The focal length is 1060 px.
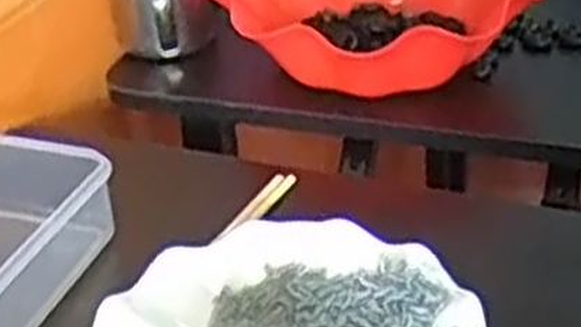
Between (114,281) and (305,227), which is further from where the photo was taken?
(114,281)

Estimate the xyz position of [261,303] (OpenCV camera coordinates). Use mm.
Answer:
(-15, 72, 543)

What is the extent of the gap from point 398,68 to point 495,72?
4.93 inches

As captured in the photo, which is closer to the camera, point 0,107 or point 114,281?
point 114,281

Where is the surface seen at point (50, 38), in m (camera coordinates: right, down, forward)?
(-0.180, -0.093, 0.799)

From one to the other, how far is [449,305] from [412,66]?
0.208 m

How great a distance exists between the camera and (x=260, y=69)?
0.769 m

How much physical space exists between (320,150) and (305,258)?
188 mm

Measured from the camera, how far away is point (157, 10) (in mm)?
764

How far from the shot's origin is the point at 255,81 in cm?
76.9

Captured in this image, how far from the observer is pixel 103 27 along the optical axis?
33.02 inches

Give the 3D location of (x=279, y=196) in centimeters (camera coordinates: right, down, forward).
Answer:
(-0.6, 2.0, 64.3)

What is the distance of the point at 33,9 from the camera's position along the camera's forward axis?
796 millimetres

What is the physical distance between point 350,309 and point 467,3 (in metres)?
0.388

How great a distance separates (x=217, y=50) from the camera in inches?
31.88

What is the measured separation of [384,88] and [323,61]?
4.4 centimetres

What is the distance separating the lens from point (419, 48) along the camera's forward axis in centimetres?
65.5

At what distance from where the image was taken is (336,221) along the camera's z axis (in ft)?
1.848

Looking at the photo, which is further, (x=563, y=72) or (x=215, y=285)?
(x=563, y=72)

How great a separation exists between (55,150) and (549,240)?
284 millimetres

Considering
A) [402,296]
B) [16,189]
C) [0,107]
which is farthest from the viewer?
[0,107]

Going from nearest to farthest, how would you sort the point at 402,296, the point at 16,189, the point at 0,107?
the point at 402,296 < the point at 16,189 < the point at 0,107

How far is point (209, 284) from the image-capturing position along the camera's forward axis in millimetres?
551
